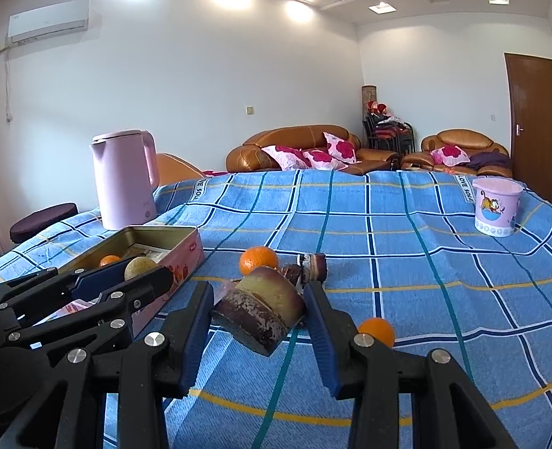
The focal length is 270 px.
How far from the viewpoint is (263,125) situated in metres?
2.970

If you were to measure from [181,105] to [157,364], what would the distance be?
2669mm

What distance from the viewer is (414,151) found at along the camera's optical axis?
3796 millimetres

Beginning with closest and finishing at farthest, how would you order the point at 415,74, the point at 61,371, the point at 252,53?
the point at 61,371 → the point at 252,53 → the point at 415,74

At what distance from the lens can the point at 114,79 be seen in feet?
5.896

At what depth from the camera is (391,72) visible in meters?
3.660

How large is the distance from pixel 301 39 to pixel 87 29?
2723 millimetres

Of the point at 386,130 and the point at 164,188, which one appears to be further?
the point at 386,130

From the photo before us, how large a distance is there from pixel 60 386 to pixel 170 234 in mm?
363

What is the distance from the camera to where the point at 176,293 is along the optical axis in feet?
0.991

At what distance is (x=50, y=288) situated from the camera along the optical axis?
11.6 cm

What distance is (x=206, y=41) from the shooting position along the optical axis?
2.263m

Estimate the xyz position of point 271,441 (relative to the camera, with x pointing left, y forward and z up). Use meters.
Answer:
(0.000, 0.129, -0.138)

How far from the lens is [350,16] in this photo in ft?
10.958

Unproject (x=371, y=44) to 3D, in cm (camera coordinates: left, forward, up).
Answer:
(-174.2, 370.3, 310.1)

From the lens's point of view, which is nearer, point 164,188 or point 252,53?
point 164,188

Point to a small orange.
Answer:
[376, 331]

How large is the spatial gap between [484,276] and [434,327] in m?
0.132
